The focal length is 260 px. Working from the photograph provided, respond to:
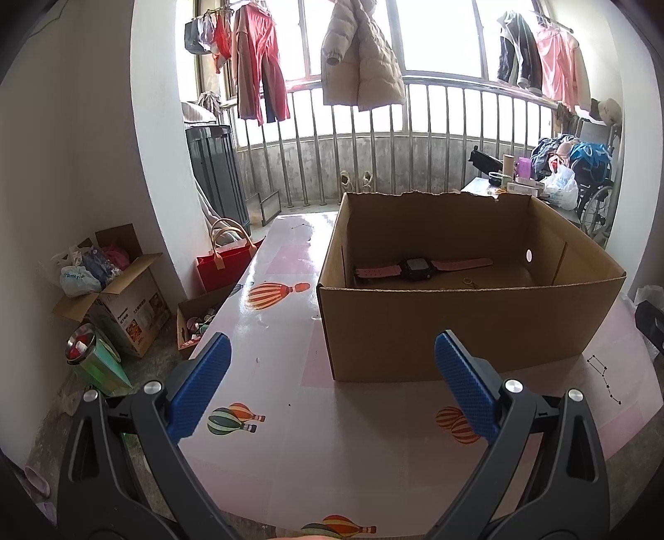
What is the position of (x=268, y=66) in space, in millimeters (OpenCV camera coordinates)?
(-447, -1352, 1313)

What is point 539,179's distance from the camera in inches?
45.19

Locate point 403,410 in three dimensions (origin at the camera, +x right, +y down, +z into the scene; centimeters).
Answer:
(6.0, 12.6, 18.9)

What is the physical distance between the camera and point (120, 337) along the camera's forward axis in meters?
0.75

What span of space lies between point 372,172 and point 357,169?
119 millimetres

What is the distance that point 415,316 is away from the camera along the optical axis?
0.16m

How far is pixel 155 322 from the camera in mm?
918

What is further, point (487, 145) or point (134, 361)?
point (487, 145)

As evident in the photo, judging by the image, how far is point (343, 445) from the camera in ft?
0.55

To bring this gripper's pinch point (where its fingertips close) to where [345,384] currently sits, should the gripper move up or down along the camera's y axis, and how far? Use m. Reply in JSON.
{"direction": "down", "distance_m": 0.077}

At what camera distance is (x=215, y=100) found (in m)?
1.67

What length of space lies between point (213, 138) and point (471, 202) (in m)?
1.32

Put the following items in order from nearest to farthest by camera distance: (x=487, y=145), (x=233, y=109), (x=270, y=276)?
(x=270, y=276) < (x=487, y=145) < (x=233, y=109)

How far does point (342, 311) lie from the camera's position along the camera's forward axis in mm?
170

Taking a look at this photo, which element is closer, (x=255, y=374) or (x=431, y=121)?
(x=255, y=374)

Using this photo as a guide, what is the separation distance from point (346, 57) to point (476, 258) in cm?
136.1

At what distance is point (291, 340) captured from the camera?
0.906 feet

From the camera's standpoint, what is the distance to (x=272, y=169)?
6.686 feet

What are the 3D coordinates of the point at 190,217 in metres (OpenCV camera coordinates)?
(-0.611, -0.199, 0.950)

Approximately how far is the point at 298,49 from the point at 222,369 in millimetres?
2397

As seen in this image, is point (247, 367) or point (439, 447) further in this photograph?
point (247, 367)

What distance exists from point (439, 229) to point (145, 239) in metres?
1.03

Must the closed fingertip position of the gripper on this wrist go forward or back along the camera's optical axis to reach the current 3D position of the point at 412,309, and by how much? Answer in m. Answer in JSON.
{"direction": "forward", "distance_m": 0.028}

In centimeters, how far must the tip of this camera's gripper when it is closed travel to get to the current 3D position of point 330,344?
6.8

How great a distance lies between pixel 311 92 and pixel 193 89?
1.10 meters

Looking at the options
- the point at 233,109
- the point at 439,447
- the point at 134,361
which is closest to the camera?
the point at 439,447

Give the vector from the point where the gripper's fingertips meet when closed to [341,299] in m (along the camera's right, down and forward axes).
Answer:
(0.005, -0.013, 0.033)
